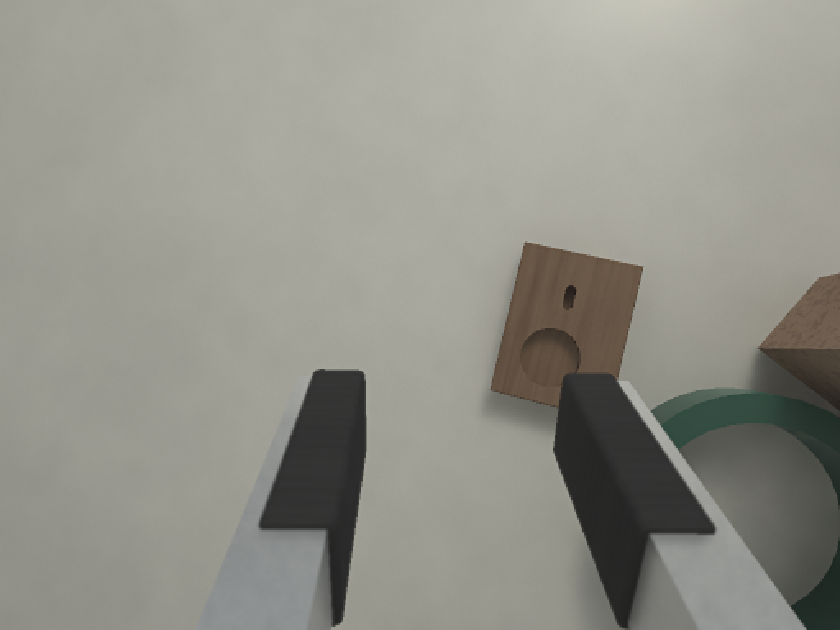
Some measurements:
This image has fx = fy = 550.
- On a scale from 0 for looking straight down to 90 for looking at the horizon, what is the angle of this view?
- about 9°
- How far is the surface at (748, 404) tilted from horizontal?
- about 0°
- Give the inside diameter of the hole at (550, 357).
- about 2.3 cm
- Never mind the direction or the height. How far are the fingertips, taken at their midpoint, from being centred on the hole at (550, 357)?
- about 2.8 cm
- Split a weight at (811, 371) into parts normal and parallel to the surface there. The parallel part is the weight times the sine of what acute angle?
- about 90°
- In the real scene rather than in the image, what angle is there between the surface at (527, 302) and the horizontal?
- about 0°
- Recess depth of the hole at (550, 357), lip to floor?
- about 0.5 cm
